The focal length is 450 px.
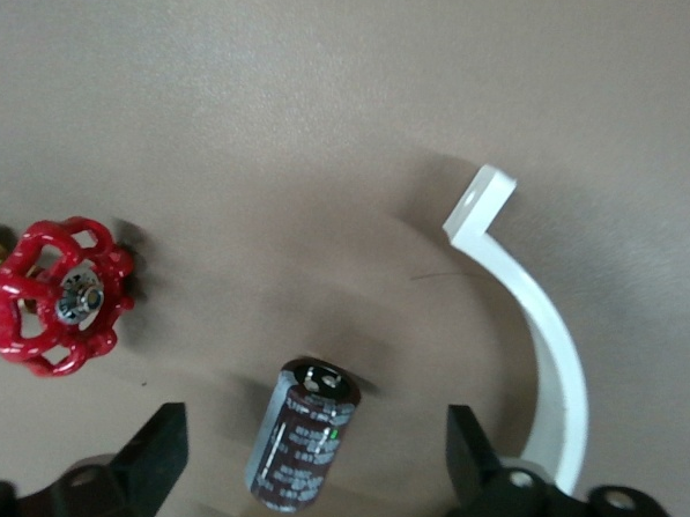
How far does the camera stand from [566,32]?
0.141 m

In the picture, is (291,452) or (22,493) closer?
(291,452)

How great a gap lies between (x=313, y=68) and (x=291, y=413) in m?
0.116

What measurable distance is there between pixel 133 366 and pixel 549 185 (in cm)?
16.8

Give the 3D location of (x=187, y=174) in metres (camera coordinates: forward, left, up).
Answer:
(0.157, 0.055, 0.030)

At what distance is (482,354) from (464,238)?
0.051 meters

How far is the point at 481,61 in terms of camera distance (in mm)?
144

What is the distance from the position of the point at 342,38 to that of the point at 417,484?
169 mm

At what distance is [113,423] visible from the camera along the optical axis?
0.181m

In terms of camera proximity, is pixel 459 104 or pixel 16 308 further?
pixel 459 104

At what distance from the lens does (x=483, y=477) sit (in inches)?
4.44

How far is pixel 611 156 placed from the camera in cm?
14.8

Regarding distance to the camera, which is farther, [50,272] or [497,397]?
[497,397]

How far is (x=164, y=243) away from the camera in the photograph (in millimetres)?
163

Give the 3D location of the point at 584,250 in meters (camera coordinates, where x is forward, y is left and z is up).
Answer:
(0.155, -0.083, 0.003)

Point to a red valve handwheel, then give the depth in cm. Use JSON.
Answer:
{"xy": [59, 296], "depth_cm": 12.7}

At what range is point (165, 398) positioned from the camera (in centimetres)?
17.8

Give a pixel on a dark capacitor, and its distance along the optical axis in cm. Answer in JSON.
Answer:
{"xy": [303, 434], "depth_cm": 15.3}

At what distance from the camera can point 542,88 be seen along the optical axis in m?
0.145
